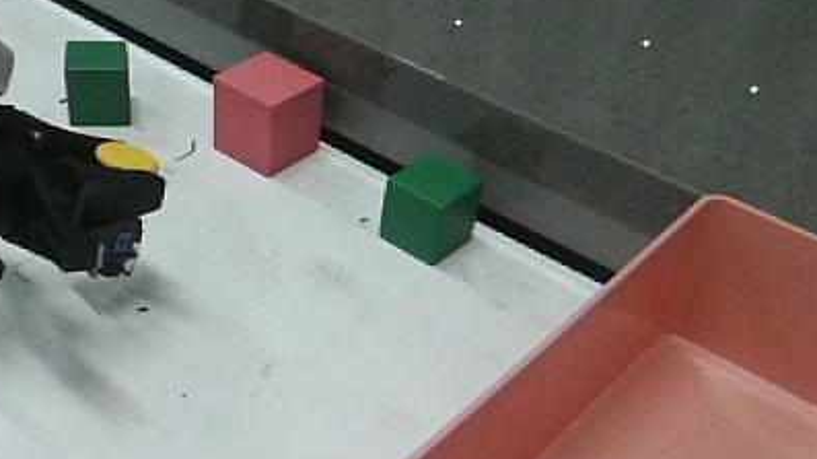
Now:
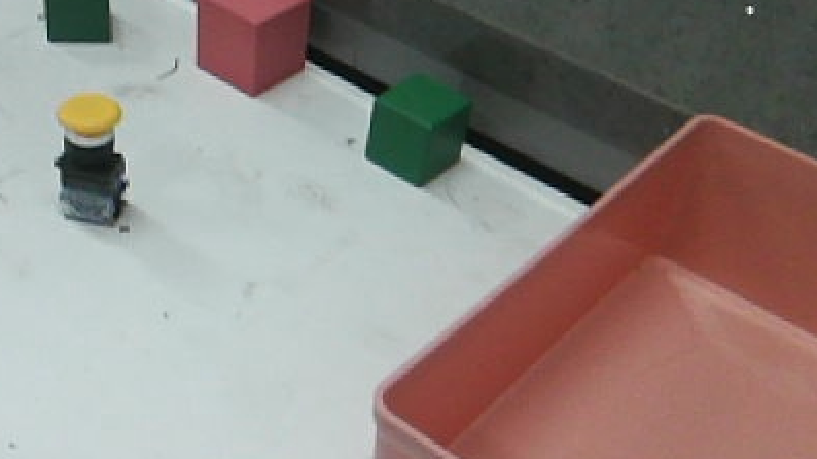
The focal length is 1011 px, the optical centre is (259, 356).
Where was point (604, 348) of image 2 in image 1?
[619, 426]
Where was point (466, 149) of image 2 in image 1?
[477, 227]
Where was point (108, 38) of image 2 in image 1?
[127, 120]
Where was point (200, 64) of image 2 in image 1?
[217, 146]
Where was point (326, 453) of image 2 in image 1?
out of view
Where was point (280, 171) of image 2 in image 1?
[295, 250]
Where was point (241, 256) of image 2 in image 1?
[258, 334]
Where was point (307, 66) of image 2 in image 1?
[322, 147]
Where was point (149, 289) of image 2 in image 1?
[167, 368]
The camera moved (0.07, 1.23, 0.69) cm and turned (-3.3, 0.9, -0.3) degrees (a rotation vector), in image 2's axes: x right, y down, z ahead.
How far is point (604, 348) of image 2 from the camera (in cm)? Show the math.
Match in image 1: (619, 426)
Lens distortion: small
With the camera's turn undone = (619, 426) rotated by (3.3, -0.9, 0.3) degrees = (600, 369)
Shift in y = 369 - 348 = 21 px
Pixels from centre = 369 - 356 = 13 px
Depth = (focal length × move down - pixels from centre × move ahead) / shift = (1011 × 1.23 - 13 × 0.69) / 21 = (1243.53 - 8.97) / 21 = 1234.56 / 21 = 58.8 cm
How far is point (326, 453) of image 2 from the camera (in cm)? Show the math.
Match in image 1: out of view, so can't triangulate
Depth by eye ≈ 52.6 cm
